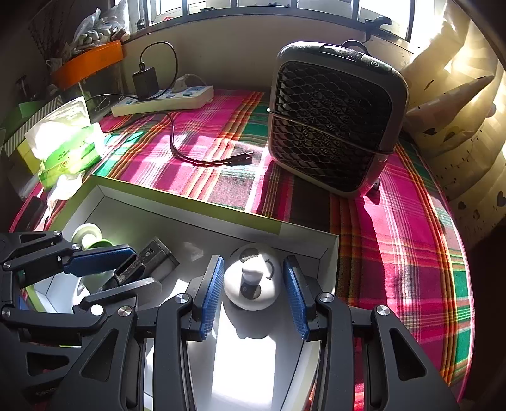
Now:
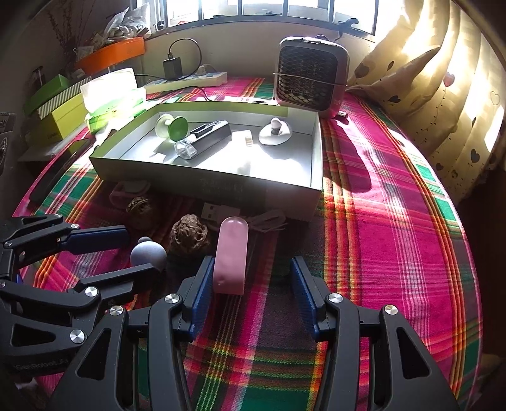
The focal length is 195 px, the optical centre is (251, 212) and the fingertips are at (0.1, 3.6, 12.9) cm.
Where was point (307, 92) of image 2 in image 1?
[324, 156]
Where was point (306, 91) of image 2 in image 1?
[323, 155]
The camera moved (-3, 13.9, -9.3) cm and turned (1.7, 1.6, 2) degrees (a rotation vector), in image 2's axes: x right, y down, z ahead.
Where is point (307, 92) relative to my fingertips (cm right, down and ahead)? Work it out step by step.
Match in image 1: (324, 156)
Lens distortion: too large to triangulate
Estimated depth ≈ 24.8 cm
Right of the camera ≈ 8.6 cm
Down from the camera ≈ -18.3 cm
From the fingertips = (right, down, depth) − fingertips = (8.6, -18.3, 24.8) − (0.1, 3.6, 12.9) = (8.5, -21.9, 11.9) cm
Between the fingers? no
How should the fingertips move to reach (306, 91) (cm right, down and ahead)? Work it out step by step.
Match in image 1: (323, 155)
Lens distortion: too large to triangulate
Estimated depth ≈ 24.8 cm
Right of the camera ≈ 8.4 cm
Down from the camera ≈ -18.4 cm
From the fingertips = (right, down, depth) − fingertips = (8.4, -18.4, 24.8) − (0.1, 3.6, 12.9) = (8.3, -22.0, 11.9) cm
Between the fingers? no
